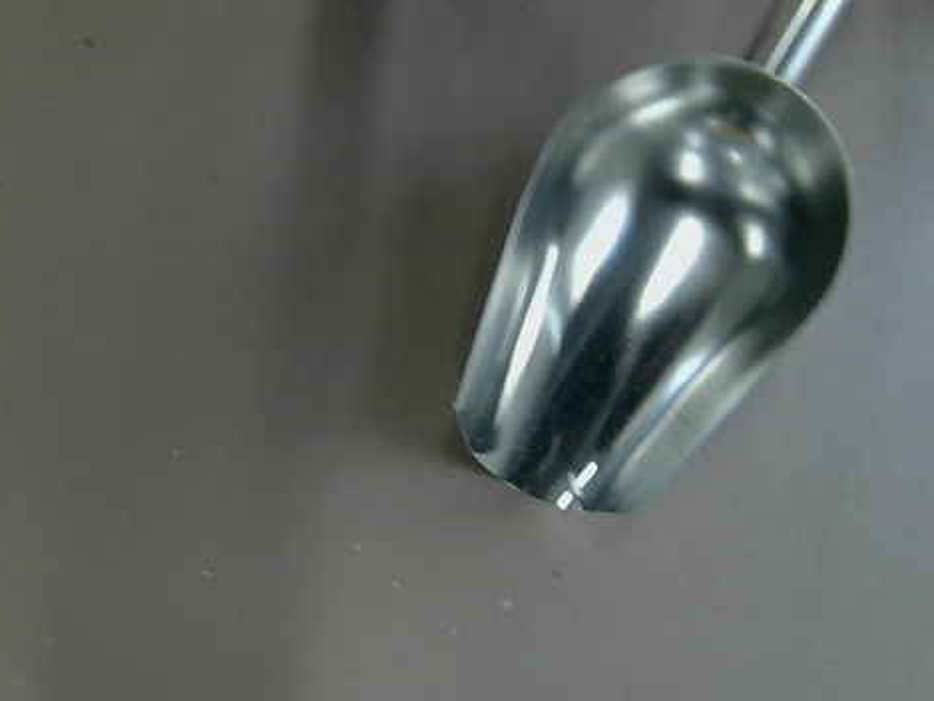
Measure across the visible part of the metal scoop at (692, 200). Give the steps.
True size ≈ 18.2 cm
Edge pixels: (569, 509), (761, 28)
Size in pixels = √((761 - 569)² + (509 - 28)²) = 518 px
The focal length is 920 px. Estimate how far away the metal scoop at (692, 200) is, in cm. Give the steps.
Distance = focal length · true size / size in pixels = 920 · 18.2 / 518 = 32.3 cm
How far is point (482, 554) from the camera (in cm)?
32.4
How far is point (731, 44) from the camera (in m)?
0.32
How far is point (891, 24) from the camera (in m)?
0.32
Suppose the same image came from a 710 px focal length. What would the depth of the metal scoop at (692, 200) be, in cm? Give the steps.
Distance = focal length · true size / size in pixels = 710 · 18.2 / 518 = 24.9 cm
